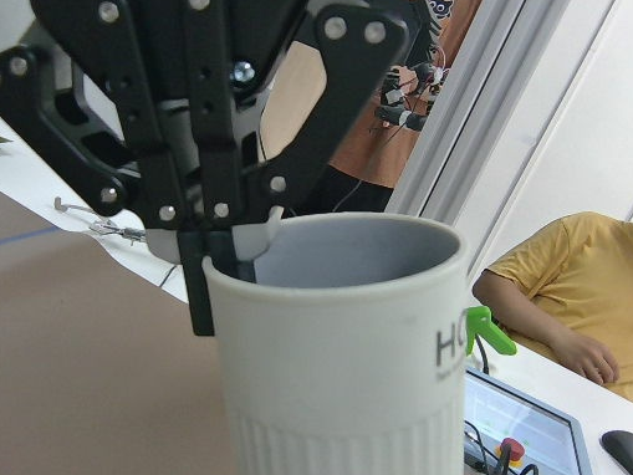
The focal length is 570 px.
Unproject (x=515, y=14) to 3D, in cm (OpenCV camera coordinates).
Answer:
(15.9, -17.9, 46.3)

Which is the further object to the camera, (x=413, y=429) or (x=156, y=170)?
(x=156, y=170)

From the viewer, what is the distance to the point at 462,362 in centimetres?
15.6

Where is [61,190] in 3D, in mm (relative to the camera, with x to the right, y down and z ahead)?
(-474, -87, 1048)

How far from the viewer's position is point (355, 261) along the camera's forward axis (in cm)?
20.8

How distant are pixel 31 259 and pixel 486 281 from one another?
1120 mm

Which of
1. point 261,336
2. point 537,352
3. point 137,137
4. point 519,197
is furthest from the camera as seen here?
point 519,197

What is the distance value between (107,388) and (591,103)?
2184mm

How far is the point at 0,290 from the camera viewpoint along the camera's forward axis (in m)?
0.552

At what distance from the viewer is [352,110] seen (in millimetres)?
153

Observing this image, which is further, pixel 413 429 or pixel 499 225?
pixel 499 225

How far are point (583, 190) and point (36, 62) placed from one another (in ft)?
7.847

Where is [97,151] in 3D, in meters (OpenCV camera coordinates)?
(-0.070, -0.028, 0.180)

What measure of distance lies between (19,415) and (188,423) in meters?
0.133

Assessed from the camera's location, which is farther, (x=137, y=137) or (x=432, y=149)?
(x=432, y=149)

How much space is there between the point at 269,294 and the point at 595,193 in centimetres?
239.0

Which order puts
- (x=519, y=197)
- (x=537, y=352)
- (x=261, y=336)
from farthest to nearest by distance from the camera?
(x=519, y=197)
(x=537, y=352)
(x=261, y=336)

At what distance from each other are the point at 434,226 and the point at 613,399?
1.154 meters

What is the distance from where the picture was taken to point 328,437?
0.143 meters

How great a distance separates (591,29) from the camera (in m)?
2.132

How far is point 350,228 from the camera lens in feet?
0.672

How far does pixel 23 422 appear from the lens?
42.3cm

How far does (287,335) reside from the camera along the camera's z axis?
0.141 m
